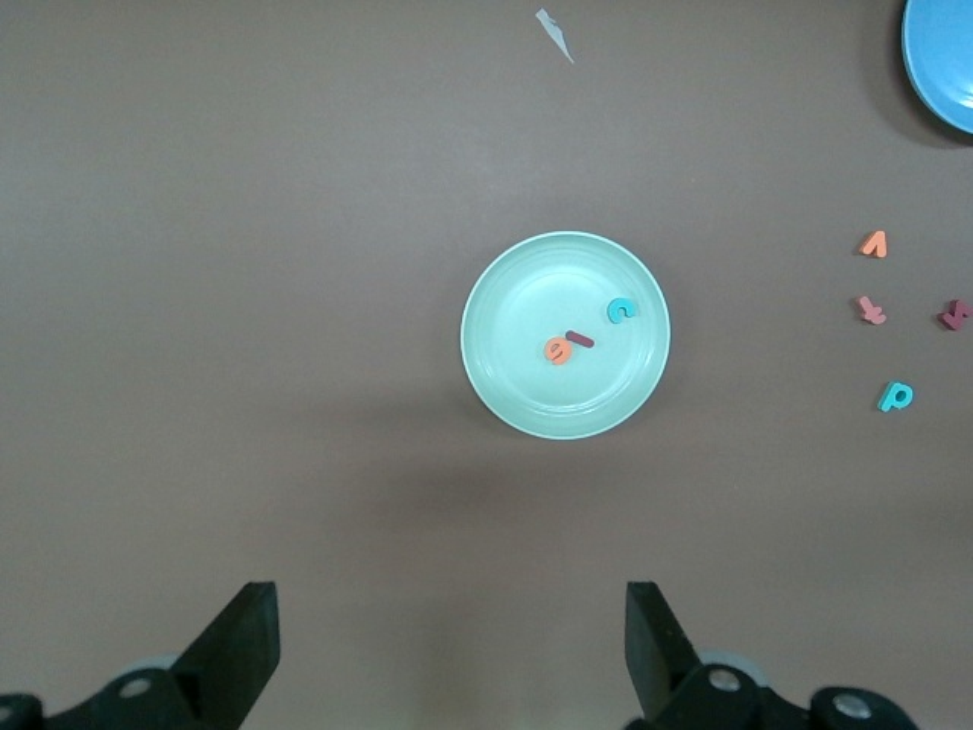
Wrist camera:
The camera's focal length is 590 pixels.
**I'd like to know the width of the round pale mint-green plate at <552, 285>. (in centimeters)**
19.7 cm.

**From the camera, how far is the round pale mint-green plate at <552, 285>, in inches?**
22.4 in.

